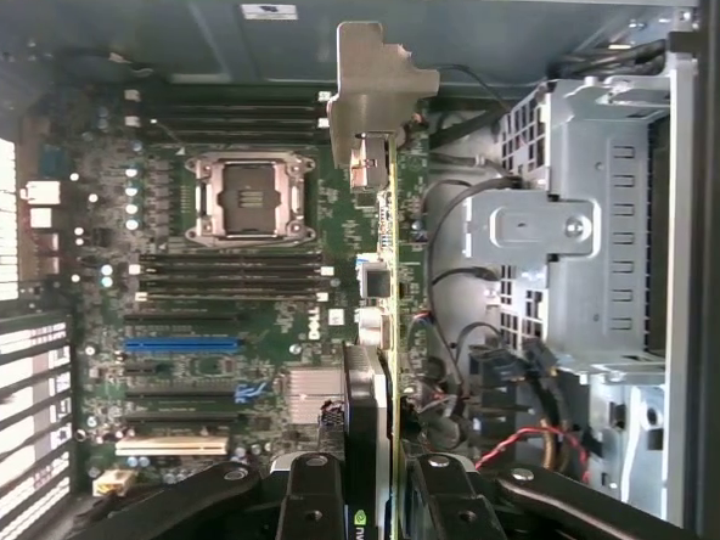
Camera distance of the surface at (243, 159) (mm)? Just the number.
381
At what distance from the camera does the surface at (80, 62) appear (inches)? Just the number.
13.1
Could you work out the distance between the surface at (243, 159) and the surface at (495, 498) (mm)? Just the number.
336
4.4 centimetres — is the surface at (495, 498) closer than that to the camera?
No
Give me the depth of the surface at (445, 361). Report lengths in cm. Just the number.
40.3
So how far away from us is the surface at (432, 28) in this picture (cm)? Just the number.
29.2
